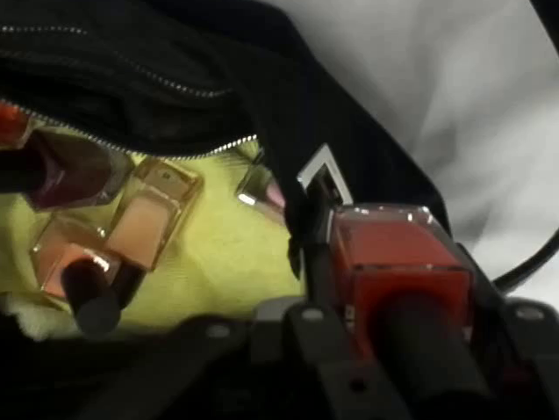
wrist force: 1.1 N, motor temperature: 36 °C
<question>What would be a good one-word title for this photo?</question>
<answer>Cosmetics</answer>
<question>distance camera the spot at 208,66
Answer in mm. Roughly is fine. Number only.</question>
<answer>212</answer>
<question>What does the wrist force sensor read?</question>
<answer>1.1 N</answer>
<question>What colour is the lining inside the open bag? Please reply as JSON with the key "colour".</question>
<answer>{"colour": "yellow"}</answer>
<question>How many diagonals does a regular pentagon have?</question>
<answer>Five diagonals</answer>
<question>How far does the camera sit from the spot at 462,387, in mm? Roughly is fine. Number only.</question>
<answer>110</answer>
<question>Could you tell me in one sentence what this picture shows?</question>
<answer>A gripper holds a small bottle of red nail polish above an open black bag with a yellow lining, where several more little bottles lie.</answer>
<question>How much distance separates the camera from the red nail polish bottle at 397,245, in mm? Roughly is fine. Number only.</question>
<answer>150</answer>
